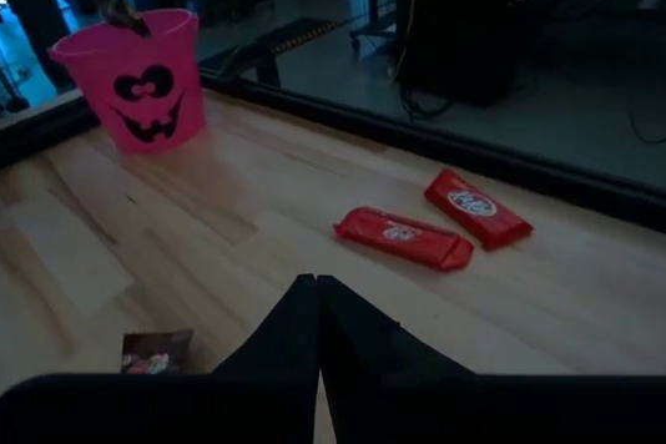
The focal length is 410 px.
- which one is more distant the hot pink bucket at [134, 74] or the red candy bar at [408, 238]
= hot pink bucket
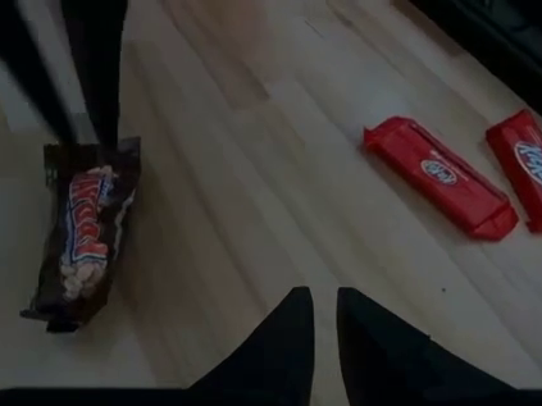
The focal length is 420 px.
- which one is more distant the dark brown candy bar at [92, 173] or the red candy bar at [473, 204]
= red candy bar
